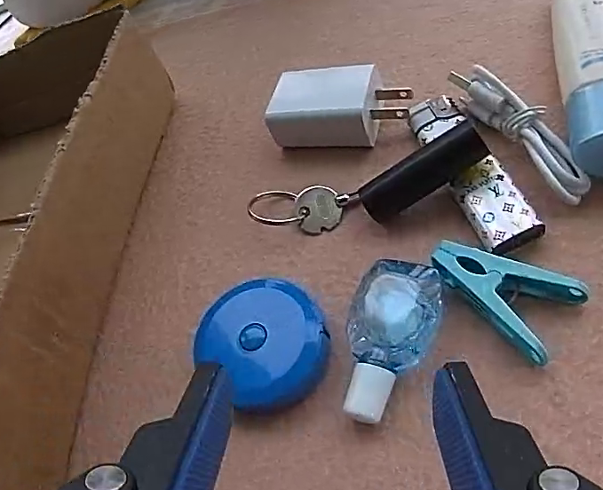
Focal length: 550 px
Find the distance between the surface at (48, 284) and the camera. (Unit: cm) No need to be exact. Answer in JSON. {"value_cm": 19}
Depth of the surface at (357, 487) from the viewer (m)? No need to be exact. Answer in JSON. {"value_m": 0.16}
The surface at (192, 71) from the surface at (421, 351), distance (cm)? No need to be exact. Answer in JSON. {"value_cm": 23}
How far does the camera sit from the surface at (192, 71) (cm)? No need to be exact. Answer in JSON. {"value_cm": 32}
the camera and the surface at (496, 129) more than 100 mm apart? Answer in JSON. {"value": true}
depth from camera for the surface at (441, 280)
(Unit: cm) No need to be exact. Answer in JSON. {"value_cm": 18}
